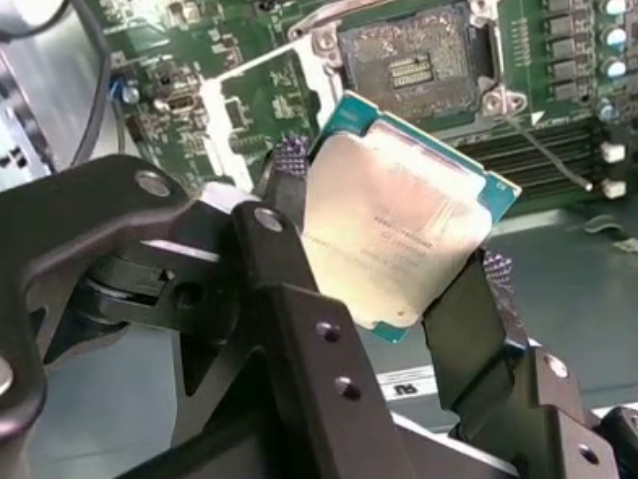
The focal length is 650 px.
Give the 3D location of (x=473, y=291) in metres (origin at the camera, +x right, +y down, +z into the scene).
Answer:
(0.035, 0.012, 0.143)

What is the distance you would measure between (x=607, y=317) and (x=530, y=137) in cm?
9.9

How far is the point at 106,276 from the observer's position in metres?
0.10

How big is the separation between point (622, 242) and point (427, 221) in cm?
20.3

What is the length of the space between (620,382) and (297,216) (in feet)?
0.57

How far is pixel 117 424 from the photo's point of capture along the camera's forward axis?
29.0 centimetres

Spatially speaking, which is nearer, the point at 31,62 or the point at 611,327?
the point at 611,327

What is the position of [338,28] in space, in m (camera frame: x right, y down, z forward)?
(0.009, -0.095, 0.296)

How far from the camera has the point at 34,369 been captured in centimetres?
6.4

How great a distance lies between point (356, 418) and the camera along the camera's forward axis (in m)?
0.07

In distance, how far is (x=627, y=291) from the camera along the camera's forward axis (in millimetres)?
279

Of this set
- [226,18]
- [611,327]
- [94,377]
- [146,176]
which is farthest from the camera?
[94,377]

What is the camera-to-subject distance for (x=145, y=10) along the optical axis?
0.30 meters

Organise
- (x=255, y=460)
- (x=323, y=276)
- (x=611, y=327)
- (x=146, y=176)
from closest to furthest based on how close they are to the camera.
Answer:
(x=255, y=460)
(x=146, y=176)
(x=323, y=276)
(x=611, y=327)

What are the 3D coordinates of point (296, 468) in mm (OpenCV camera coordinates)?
(-2, 25, 69)

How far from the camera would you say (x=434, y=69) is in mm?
304

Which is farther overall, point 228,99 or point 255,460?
point 228,99

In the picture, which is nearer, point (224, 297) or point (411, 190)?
point (224, 297)

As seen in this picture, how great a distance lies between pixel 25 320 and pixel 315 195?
81mm

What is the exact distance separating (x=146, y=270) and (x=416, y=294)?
0.243 ft

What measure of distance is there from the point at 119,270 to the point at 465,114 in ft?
0.81

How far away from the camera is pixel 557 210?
34.1 cm

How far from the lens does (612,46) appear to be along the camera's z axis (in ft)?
0.95
